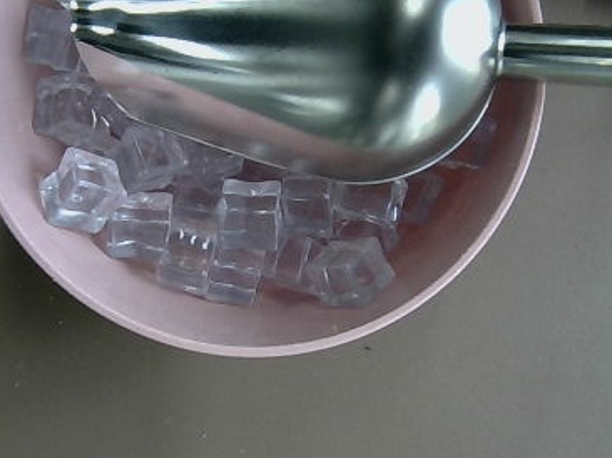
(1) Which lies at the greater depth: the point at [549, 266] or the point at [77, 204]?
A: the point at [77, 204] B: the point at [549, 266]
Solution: B
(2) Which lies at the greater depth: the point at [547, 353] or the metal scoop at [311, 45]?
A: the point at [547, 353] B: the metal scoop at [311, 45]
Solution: A
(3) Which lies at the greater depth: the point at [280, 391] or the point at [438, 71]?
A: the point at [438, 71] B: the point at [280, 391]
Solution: B
